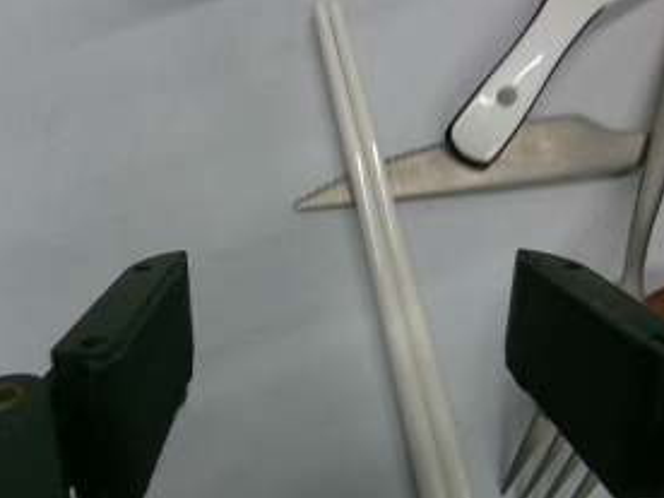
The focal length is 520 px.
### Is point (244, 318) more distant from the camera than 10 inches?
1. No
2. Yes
1. No

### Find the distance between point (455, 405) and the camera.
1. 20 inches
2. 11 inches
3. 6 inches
3. 6 inches

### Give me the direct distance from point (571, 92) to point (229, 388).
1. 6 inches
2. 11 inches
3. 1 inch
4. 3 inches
1. 6 inches

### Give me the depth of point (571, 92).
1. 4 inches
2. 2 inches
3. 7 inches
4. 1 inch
3. 7 inches

